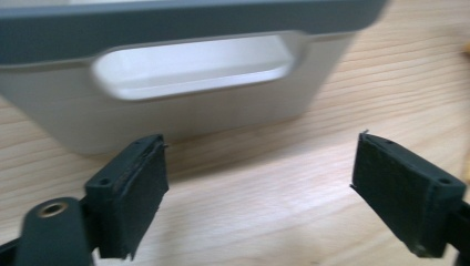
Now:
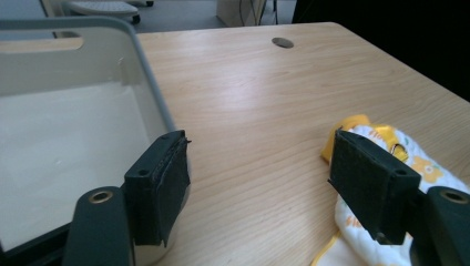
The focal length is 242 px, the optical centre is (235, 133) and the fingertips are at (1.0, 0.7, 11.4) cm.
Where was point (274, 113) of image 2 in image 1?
[396, 8]
